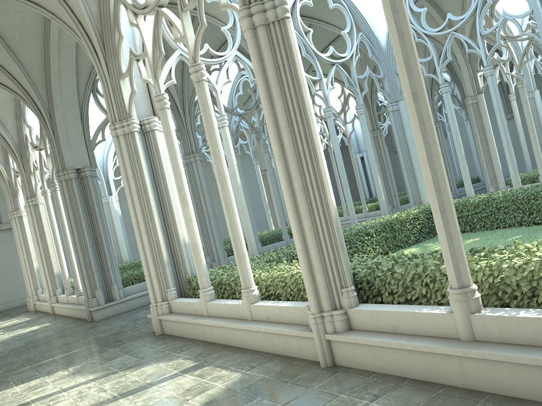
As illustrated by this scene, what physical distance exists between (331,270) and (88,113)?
1057 centimetres

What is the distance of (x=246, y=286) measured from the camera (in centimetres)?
662

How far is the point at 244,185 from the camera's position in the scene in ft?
52.5

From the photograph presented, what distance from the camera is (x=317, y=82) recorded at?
75.1ft

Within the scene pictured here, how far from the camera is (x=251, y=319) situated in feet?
21.6

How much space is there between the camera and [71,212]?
12.5m

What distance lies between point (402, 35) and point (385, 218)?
28.9 ft

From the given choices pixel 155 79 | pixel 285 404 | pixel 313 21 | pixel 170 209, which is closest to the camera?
pixel 285 404

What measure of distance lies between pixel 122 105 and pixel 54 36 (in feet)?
14.3

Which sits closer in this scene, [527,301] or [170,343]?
[527,301]

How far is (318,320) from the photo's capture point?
5131mm

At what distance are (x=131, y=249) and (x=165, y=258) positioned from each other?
1849 cm

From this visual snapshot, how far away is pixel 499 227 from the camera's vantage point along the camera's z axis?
1129 cm

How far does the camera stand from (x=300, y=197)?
5150 millimetres

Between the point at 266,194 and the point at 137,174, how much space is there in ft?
60.6

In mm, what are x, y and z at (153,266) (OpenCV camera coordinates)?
(-2200, 1187, 8808)

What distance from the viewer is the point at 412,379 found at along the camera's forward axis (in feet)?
14.2

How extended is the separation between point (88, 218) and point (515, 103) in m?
16.4

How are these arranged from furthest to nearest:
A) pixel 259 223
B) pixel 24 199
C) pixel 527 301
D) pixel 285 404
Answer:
pixel 259 223, pixel 24 199, pixel 285 404, pixel 527 301

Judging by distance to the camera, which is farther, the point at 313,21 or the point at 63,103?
the point at 313,21

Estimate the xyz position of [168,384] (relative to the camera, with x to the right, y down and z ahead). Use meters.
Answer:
(-1.27, 2.25, 5.80)

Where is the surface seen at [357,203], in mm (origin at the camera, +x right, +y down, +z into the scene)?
(5478, 17, 29893)

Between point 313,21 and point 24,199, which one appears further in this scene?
point 24,199
